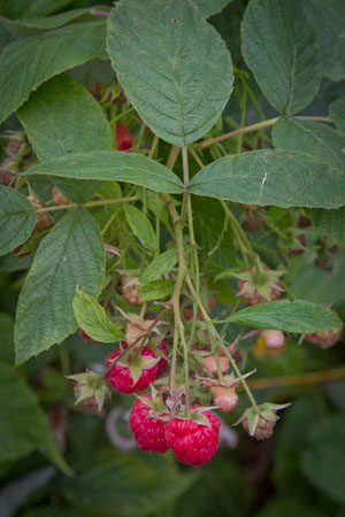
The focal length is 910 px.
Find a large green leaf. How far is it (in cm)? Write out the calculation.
Pixel: (113, 169)
Edge pixels: (28, 169), (179, 179)
Apparent span = √((179 - 28)² + (179 - 169)²) = 151 px
True span ≈ 4.9 cm
Distance = focal length × true span / apparent span = 910 × 4.9 / 151 = 29.5 cm
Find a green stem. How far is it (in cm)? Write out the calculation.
Pixel: (221, 342)
Edge pixels: (186, 276), (257, 409)
Apparent span = √((257 - 186)² + (409 - 276)²) = 151 px
True span ≈ 5.0 cm
Distance = focal length × true span / apparent span = 910 × 5.0 / 151 = 30.1 cm
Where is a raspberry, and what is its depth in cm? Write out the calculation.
Pixel: (135, 369)
Edge pixels: (107, 379), (166, 352)
Apparent span = √((166 - 107)² + (379 - 352)²) = 65 px
True span ≈ 2.2 cm
Distance = focal length × true span / apparent span = 910 × 2.2 / 65 = 30.8 cm
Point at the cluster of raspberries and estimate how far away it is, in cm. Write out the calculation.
Pixel: (160, 424)
Edge pixels: (112, 353), (205, 462)
Apparent span = √((205 - 112)² + (462 - 353)²) = 143 px
True span ≈ 4.7 cm
Distance = focal length × true span / apparent span = 910 × 4.7 / 143 = 29.9 cm
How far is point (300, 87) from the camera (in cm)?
36.2
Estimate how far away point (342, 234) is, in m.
0.34
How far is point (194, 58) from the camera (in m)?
0.33
